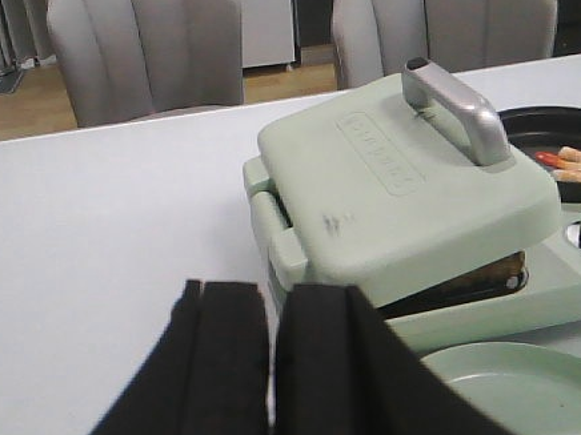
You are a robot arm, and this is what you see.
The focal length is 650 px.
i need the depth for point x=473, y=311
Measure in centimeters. Approximately 43 centimeters
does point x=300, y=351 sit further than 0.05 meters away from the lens Yes
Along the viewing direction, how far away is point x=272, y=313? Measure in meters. Approximately 0.52 meters
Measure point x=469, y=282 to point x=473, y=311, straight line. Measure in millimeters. Approximately 19 millimeters
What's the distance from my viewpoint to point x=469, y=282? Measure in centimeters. Approximately 44 centimeters
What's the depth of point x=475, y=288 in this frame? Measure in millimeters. Approximately 440 millimeters
